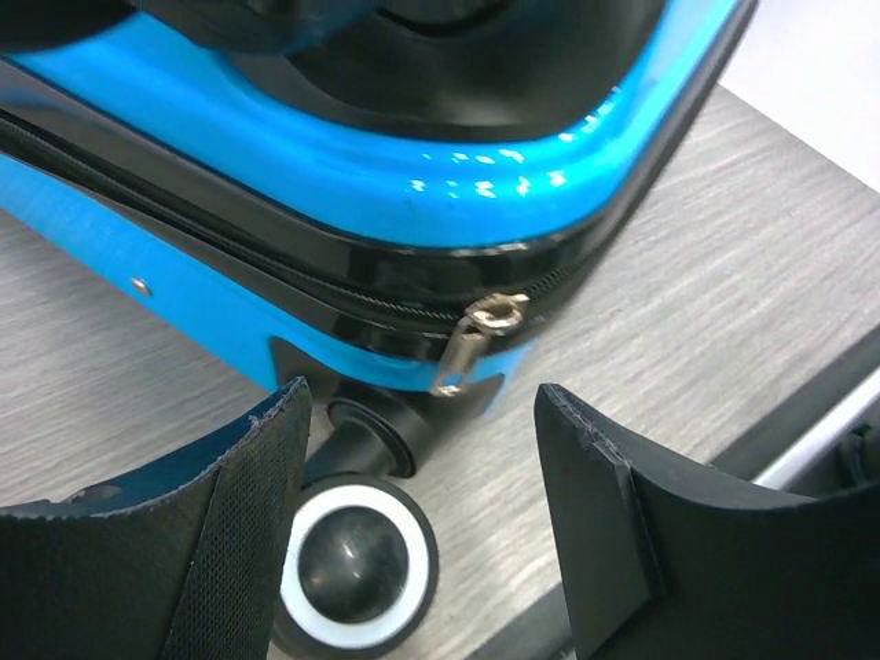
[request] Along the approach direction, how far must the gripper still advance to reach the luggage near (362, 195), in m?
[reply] 0.010 meters
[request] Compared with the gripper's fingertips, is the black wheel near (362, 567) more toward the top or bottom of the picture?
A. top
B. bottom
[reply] B.
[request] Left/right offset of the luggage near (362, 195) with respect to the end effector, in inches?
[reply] left by 0.5 inches
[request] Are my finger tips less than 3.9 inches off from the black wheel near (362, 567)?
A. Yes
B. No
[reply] A.
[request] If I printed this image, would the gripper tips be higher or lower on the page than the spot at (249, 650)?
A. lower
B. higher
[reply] B.
